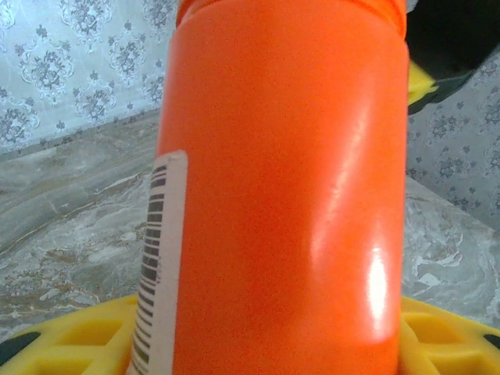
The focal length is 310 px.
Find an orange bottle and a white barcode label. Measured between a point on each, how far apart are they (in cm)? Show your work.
Orange bottle: pixel (271, 261), depth ≈ 4.9 cm
White barcode label: pixel (158, 285), depth ≈ 5.5 cm
Offset across the image ≈ 2.1 cm
Depth offset = 5.5 - 4.9 = 0.6 cm
Total distance = √(offset across the image² + depth offset²) = √(2.1² + 0.6²) = 2.2 cm
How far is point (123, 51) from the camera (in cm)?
45.5
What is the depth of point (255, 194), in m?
0.050
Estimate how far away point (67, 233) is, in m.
0.339
